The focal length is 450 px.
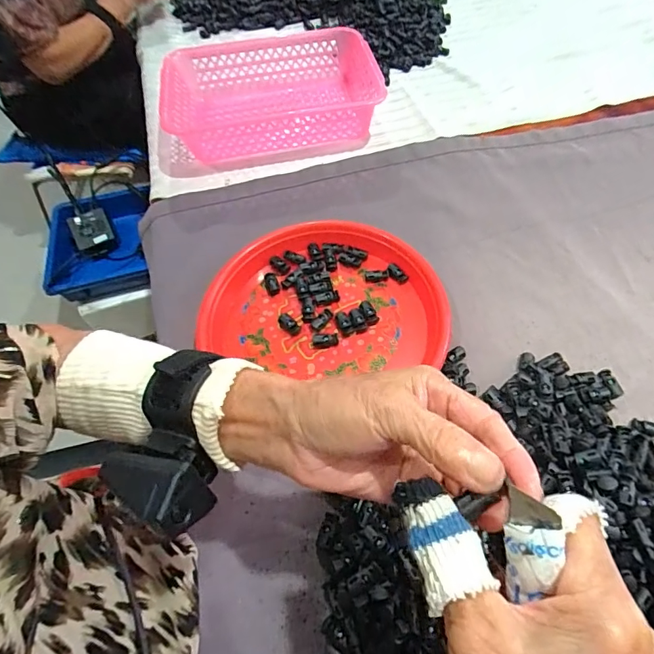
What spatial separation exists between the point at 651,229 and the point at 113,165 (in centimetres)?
105.6

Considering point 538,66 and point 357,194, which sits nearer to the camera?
point 357,194

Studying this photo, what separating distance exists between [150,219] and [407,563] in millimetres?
504

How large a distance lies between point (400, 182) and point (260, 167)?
0.675 ft

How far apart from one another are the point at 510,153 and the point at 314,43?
1.176 feet

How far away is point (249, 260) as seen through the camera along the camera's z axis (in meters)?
0.521

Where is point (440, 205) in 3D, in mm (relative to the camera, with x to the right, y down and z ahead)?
(151, -163, 568)

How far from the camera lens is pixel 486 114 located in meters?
0.663

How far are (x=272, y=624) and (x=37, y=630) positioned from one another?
159 mm

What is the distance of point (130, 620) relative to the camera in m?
0.342

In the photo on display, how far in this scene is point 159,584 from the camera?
14.50 inches

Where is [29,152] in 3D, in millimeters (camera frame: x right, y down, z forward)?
(-668, -400, 1013)

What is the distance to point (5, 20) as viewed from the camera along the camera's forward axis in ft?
2.409

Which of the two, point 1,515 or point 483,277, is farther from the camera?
point 483,277

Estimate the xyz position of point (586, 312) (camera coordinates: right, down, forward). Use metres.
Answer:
(0.287, -0.017, 0.477)

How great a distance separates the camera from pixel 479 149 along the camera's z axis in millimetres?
615

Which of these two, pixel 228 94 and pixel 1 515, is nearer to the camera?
pixel 1 515

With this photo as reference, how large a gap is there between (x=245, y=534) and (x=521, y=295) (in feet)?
1.210

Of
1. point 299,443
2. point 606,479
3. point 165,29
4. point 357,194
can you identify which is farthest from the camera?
point 165,29

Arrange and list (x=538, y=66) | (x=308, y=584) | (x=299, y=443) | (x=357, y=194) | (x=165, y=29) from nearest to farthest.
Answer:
(x=299, y=443) → (x=308, y=584) → (x=357, y=194) → (x=538, y=66) → (x=165, y=29)

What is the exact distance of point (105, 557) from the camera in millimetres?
349

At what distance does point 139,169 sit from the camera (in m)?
1.037

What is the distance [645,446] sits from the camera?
0.377 meters
